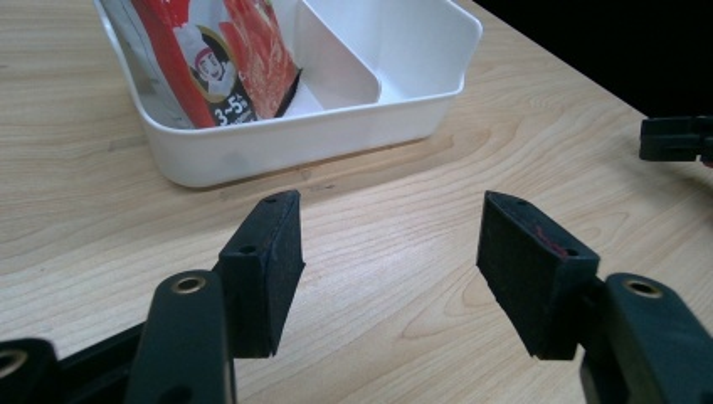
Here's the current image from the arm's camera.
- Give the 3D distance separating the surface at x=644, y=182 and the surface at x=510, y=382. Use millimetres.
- 290 mm
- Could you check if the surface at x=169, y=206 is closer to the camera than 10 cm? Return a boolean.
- false
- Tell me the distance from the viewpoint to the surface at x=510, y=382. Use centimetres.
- I'd say 18.6 cm.
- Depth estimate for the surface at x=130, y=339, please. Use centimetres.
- I'd say 6.3 cm.
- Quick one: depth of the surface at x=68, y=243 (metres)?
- About 0.178 m from the camera.
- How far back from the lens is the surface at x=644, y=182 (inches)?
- Estimated at 14.0 in.
